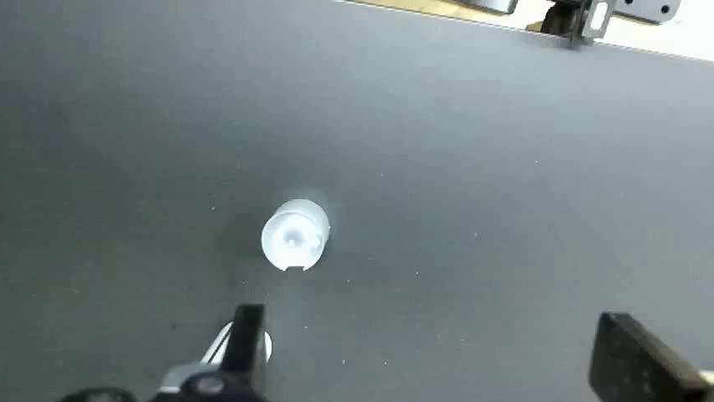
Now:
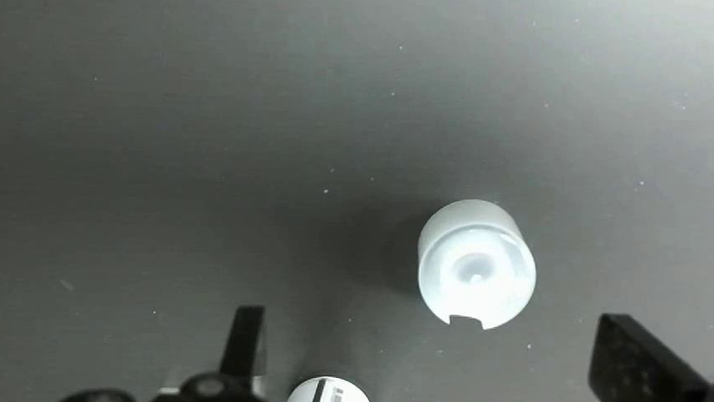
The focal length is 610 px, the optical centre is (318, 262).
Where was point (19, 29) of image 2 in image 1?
[28, 141]
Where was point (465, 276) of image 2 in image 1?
[286, 240]
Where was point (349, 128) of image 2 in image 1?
[220, 168]
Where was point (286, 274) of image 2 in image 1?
[203, 258]
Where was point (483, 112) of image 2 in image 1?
[291, 148]
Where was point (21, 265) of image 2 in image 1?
[47, 279]
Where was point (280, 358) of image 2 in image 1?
[211, 312]
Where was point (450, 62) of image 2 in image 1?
[266, 123]
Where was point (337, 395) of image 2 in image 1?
hidden
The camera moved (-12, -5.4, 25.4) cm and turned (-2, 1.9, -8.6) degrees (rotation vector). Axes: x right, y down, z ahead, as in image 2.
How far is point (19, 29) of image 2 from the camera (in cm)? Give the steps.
Same point in image 1: (28, 141)
Lens distortion: small
Without the rotation = (28, 141) rotated by (2, -1.9, 8.6) degrees = (24, 72)
Disparity in y = 72 − 29 = 43 px
Pixels from centre = 72 − 262 = -190 px
Depth = (focal length × move down − pixels from centre × move ahead) / disparity = (610 × (-5.4) − (-190) × 25.4) / 43 = (-3294 − (-4826)) / 43 = 1532 / 43 = 35.6 cm
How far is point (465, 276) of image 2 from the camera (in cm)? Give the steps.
Same point in image 1: (286, 240)
Lens distortion: small
Without the rotation = (286, 240) rotated by (2, -1.9, 8.6) degrees = (271, 213)
Disparity in x = 271 − 465 = -194 px
Pixels from centre = 271 − 318 = -47 px
Depth = (focal length × move right − pixels from centre × move ahead) / disparity = (610 × (-12) − (-47) × 25.4) / (-194) = (-7320 − (-1193.8)) / (-194) = -6126.2 / (-194) = 31.6 cm
